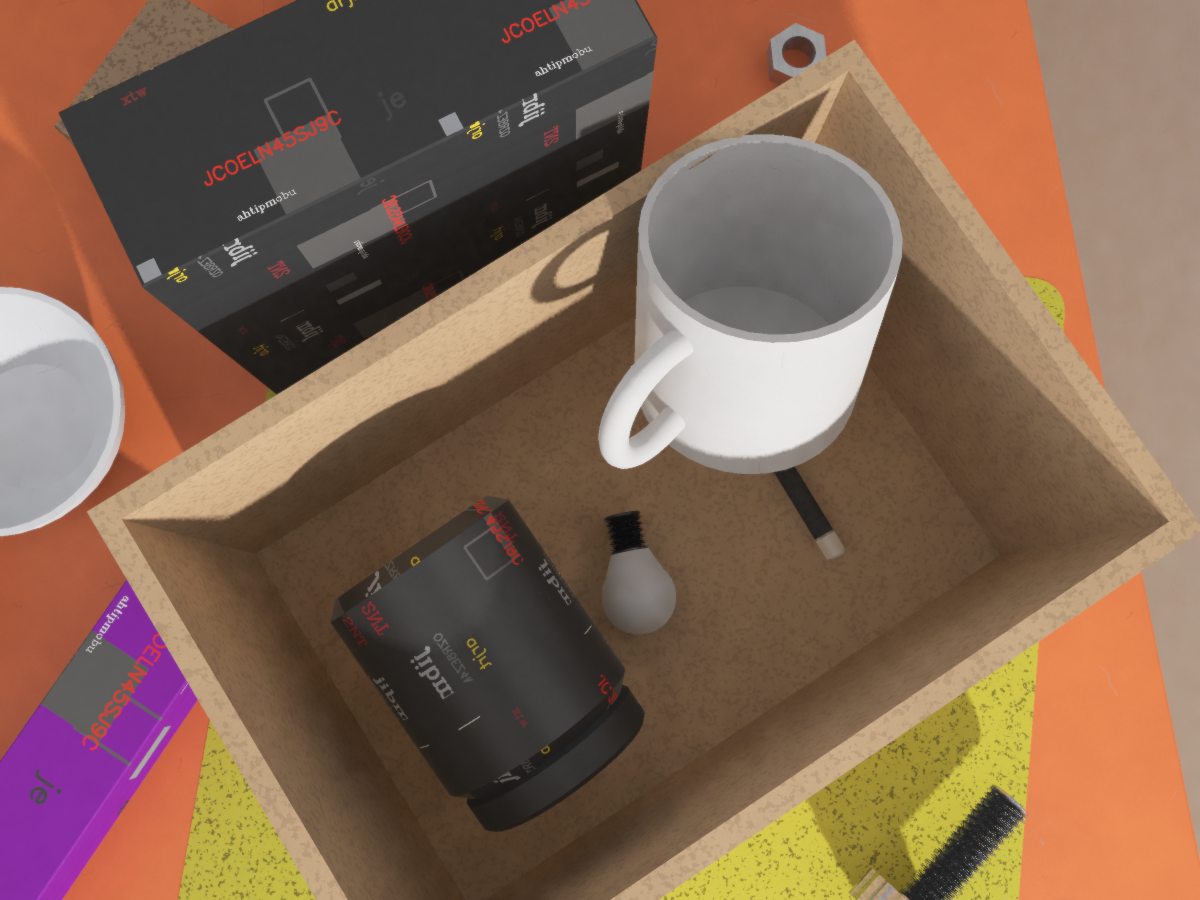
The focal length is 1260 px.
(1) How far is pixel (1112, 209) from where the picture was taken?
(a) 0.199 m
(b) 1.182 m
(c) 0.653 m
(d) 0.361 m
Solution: (b) 1.182 m
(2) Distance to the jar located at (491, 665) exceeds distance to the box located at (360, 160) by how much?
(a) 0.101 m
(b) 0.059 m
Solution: (b) 0.059 m
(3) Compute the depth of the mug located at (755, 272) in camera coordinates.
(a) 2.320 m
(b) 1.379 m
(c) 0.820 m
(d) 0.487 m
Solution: (d) 0.487 m
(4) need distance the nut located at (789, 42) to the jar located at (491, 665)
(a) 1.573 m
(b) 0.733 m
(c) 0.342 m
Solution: (c) 0.342 m
